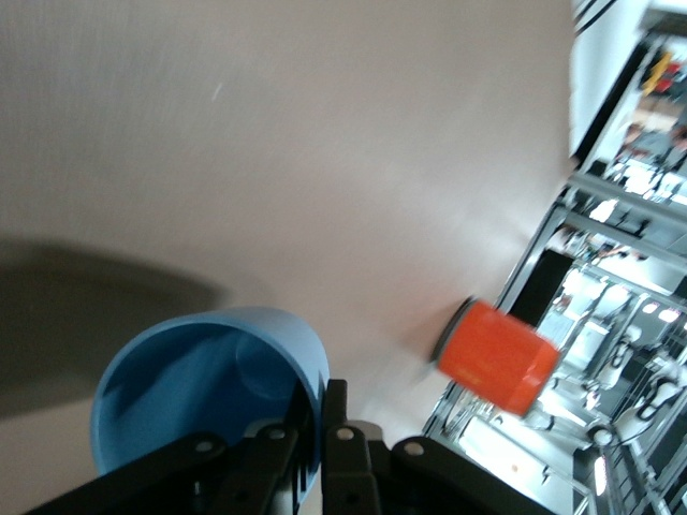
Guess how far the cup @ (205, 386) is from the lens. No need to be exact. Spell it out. one hundred ninety-two millimetres
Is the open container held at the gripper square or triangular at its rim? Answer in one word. Neither
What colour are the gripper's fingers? Black
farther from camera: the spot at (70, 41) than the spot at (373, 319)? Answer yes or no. no
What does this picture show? A wrist-camera view shows a black gripper at an open, rounded container, with another object nearby on a smooth surface and a workspace with metal frames and robot arms in the background.
